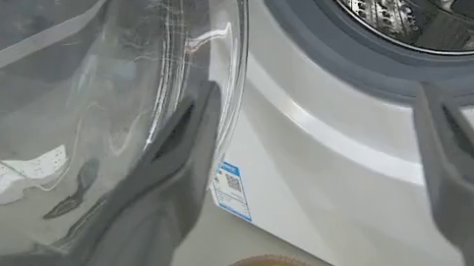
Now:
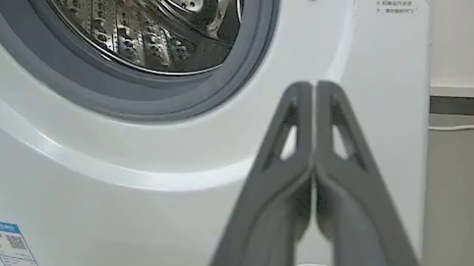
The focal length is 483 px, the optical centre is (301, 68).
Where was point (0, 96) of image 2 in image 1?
[247, 46]
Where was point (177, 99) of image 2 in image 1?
[439, 85]
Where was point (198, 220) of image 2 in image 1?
[428, 218]
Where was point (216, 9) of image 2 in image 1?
out of view
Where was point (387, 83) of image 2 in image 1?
out of view
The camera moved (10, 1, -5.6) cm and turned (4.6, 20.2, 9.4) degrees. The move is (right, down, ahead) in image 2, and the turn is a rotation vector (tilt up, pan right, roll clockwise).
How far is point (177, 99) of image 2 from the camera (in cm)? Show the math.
Same point in image 1: (439, 85)
Lens distortion: small
Corrected for the turn = (439, 85) rotated by (-4.6, -20.2, -9.4) degrees = (270, 115)
Parallax in x = 270 - 177 = 93 px
Pixels from centre = 270 - 301 = -31 px
Depth = (focal length * move right - pixels from centre * move ahead) / parallax = (483 * 10 - (-31) * (-5.6)) / 93 = (4830 - 173.6) / 93 = 4656.4 / 93 = 50.1 cm
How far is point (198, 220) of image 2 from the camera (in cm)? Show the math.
Same point in image 1: (428, 218)
Lens distortion: small
Corrected for the turn = (428, 218) rotated by (-4.6, -20.2, -9.4) degrees = (282, 246)
Parallax in x = 282 - 198 = 84 px
Pixels from centre = 282 - 301 = -19 px
Depth = (focal length * move right - pixels from centre * move ahead) / parallax = (483 * 10 - (-19) * (-5.6)) / 84 = (4830 - 106.4) / 84 = 4723.6 / 84 = 56.2 cm
